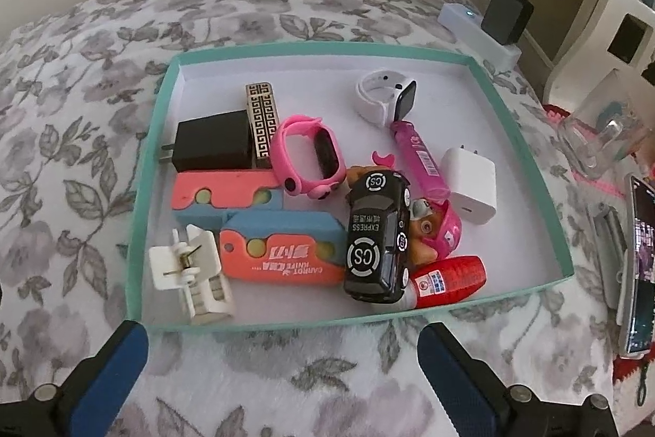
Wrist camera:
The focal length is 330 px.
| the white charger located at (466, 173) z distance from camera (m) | 0.194 |
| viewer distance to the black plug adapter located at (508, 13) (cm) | 24.1 |
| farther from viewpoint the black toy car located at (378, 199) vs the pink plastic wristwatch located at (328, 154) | pink plastic wristwatch |
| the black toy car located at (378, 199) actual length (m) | 0.071 |
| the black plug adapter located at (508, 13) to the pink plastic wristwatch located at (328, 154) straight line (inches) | 11.8 |
